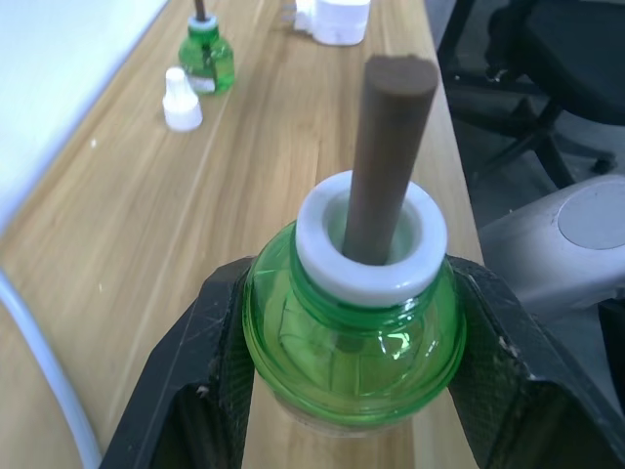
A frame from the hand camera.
Please tell me the depth of the surface at (379, 380) as seen from the camera. Roughly is fine.
Answer:
Approximately 0.07 m.
Give a pixel on a small green bottle, and its distance along the optical axis in metres.
Answer:
(352, 331), 0.07 m
Give a pixel on any capless liquid bottle, and its distance along the optical axis in metres.
Answer:
(205, 54), 0.26 m
Answer this for the image: the surface at (480, 431) closer to the camera than the surface at (136, 103)? Return a boolean.
Answer:
True
Do you have the mosquito repellent heater in sight? Return a boolean.
Answer:
True
Tell me how far into the scene the loose white cap sits, measured from the camera. Roughly is fine.
Answer:
Looks like 0.24 m.
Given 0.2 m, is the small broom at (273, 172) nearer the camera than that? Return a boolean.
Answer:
No small broom in view, so I can't say.
